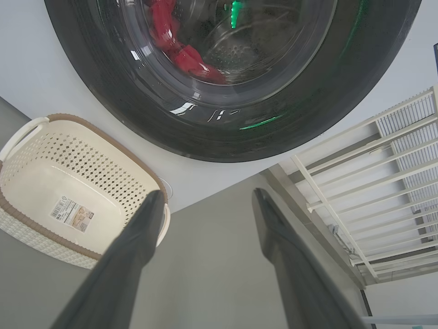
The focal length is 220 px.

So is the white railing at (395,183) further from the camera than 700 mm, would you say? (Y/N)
Y.
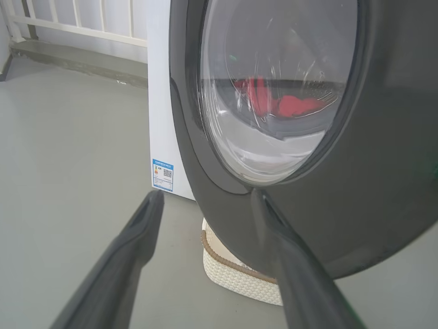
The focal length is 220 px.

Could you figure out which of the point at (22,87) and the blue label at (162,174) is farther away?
point at (22,87)
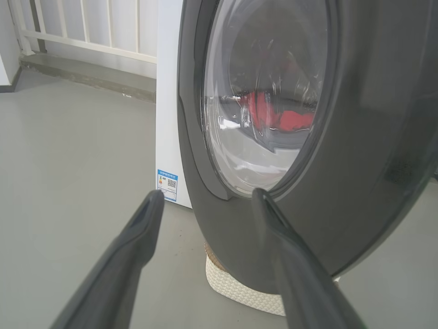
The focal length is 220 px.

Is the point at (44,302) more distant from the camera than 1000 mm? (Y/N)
N.
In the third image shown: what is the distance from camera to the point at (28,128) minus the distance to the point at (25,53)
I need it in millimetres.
-397
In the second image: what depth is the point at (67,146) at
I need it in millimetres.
795
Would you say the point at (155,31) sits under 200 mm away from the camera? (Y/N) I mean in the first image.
N.
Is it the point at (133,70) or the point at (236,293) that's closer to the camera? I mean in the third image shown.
point at (236,293)
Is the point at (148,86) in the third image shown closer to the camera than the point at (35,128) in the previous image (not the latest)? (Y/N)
N.
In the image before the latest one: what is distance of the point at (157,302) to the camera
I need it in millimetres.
463
